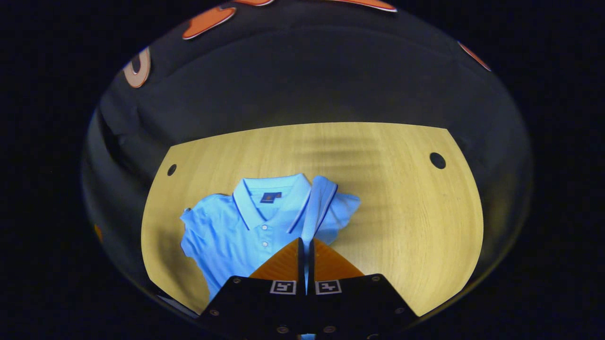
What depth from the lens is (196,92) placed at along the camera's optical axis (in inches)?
10.16

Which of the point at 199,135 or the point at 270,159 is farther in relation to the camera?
the point at 199,135

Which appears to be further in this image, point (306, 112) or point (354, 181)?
point (306, 112)

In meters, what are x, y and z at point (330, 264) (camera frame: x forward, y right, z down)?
(0.090, 0.019, 0.074)

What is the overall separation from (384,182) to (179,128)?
649 millimetres

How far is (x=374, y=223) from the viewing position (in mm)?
244

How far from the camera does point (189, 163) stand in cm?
41.7

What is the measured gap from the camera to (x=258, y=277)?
7.1 centimetres

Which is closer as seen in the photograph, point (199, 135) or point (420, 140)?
point (420, 140)

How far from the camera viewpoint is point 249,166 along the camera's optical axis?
36.3 centimetres

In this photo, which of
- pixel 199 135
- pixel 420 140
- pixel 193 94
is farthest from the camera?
pixel 199 135

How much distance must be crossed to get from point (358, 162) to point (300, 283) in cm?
29.9

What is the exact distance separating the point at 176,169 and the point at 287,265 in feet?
1.90

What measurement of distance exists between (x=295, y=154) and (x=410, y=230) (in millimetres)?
319

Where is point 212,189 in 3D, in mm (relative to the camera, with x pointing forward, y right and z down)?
(343, -238, 45)

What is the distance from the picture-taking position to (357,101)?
31.6 cm

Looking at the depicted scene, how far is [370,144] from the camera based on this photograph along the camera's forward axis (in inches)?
13.54

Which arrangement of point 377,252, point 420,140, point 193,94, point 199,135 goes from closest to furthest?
point 377,252 < point 193,94 < point 420,140 < point 199,135

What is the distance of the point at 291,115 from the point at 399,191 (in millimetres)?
343

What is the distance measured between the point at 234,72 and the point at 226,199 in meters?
0.32

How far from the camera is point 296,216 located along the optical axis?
26.4 cm

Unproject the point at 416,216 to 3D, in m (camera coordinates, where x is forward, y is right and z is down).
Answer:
(0.230, 0.226, 0.098)

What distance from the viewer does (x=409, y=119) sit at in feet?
1.13
